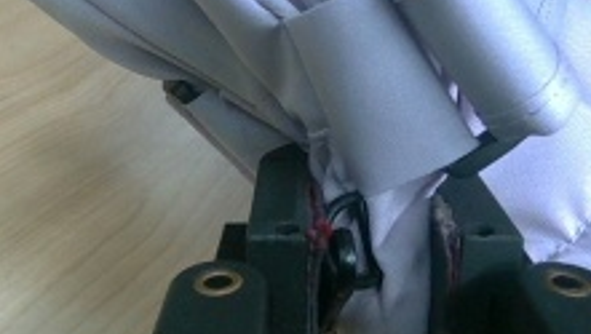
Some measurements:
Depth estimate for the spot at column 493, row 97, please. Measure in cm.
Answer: 7.9
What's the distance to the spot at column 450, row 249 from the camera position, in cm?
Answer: 8.0
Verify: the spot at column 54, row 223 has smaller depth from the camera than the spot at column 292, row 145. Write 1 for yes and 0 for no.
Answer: 0
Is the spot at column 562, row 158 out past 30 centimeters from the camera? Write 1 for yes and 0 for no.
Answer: 0
